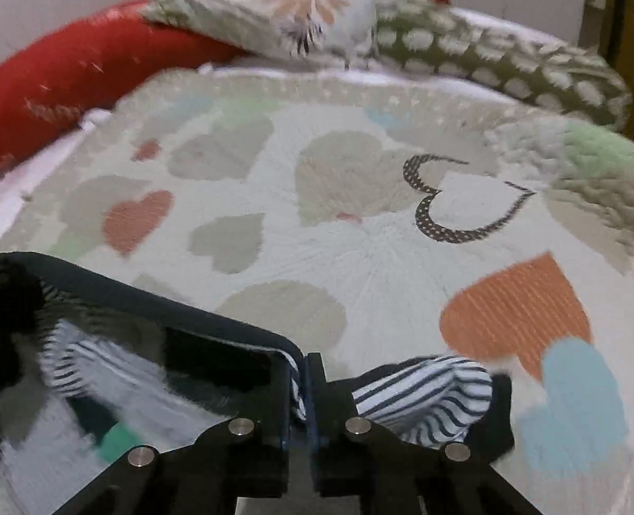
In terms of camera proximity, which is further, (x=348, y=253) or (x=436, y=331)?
(x=348, y=253)

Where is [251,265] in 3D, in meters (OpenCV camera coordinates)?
(-0.048, 0.006, 0.234)

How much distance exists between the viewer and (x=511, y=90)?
34.3 centimetres

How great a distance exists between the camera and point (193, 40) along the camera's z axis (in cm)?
47.9

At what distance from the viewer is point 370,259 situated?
226mm

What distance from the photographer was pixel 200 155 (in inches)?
12.95

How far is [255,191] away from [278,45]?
1.068 feet

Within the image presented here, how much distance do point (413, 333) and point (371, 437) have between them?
0.124 m

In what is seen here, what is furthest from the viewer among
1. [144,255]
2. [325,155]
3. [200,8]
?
[200,8]

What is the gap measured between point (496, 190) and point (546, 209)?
1.97 inches

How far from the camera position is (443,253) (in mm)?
220

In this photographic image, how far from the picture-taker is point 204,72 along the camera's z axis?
502 mm

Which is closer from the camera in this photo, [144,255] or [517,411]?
[517,411]

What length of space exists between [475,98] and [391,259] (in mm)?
273

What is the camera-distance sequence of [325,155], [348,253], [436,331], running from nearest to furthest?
[436,331] < [348,253] < [325,155]

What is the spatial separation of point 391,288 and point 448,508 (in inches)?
6.45

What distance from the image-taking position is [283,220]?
257 mm

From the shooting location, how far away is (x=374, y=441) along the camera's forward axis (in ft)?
0.232

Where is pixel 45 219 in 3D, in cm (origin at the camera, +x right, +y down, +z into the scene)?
(-35.9, -5.9, 31.7)

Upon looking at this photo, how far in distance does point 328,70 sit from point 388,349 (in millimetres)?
431

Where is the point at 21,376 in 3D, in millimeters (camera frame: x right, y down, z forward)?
(-265, 103, 183)

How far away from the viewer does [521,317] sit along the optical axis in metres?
0.176

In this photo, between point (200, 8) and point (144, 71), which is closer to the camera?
point (200, 8)
